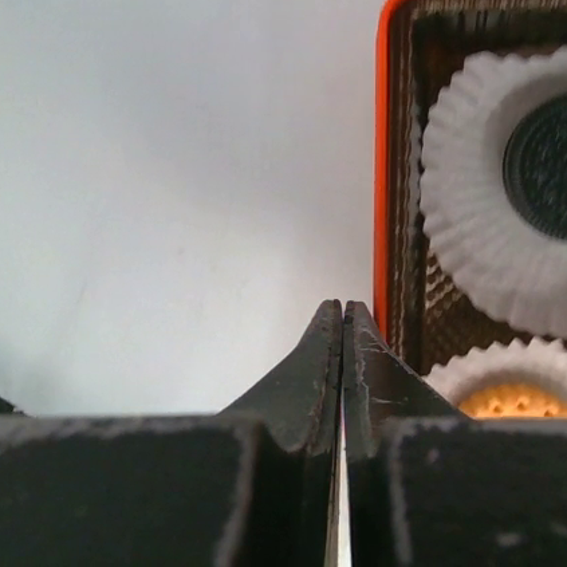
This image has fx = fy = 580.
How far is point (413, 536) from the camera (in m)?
0.03
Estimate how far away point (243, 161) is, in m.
0.20
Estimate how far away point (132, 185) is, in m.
0.21
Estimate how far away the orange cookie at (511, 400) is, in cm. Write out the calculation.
Real size ~ 3.1 cm
Edges: (463, 400), (563, 400)
Apparent size = 563 - 463 = 100 px
Distance from the camera = focal length * real size / apparent size = 580 * 3.1 / 100 = 18.0 cm
